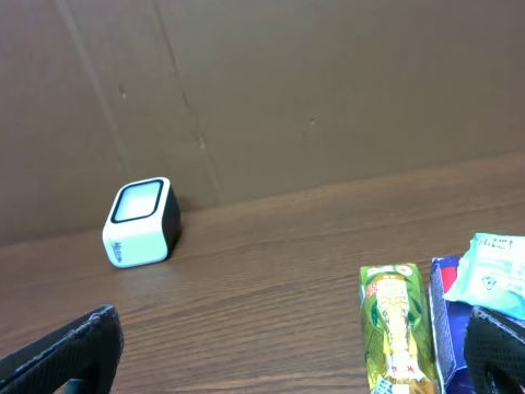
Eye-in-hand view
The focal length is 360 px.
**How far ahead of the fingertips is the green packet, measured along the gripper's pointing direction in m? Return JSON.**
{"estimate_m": 0.139}

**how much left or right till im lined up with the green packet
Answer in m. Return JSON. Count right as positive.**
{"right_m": 0.080}

